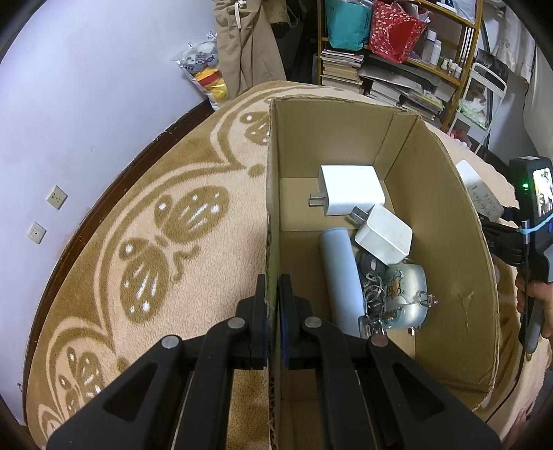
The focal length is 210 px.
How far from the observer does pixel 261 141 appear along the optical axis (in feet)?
1.016

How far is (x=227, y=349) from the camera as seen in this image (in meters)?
0.064

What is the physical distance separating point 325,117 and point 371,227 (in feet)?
0.344

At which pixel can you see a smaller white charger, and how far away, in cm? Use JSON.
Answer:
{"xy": [385, 234], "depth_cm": 17.1}

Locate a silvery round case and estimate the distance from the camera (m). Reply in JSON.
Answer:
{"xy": [404, 294], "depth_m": 0.136}

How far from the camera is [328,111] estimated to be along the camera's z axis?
0.534 ft

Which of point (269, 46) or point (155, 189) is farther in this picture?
point (269, 46)

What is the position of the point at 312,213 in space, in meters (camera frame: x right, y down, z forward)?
(0.041, -0.014, 0.224)

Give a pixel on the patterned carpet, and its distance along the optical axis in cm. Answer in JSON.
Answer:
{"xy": [166, 235], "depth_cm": 24.4}

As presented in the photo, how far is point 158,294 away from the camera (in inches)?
8.10

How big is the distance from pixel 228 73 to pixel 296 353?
1.085 metres

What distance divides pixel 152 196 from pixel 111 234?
0.089m

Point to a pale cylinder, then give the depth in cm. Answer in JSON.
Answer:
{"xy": [340, 277], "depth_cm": 16.8}

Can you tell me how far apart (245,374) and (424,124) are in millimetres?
282

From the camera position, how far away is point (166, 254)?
0.755 feet

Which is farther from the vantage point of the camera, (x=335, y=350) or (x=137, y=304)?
(x=137, y=304)

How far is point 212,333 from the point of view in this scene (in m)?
0.071

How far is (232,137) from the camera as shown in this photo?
323 mm

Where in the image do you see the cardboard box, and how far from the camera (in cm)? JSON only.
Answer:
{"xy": [446, 221], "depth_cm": 13.2}

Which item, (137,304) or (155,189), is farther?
(155,189)

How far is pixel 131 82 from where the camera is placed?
25.17 inches

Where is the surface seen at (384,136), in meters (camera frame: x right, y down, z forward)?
(0.109, -0.088, 0.177)

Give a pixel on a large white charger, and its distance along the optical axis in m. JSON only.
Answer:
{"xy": [351, 194], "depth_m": 0.198}
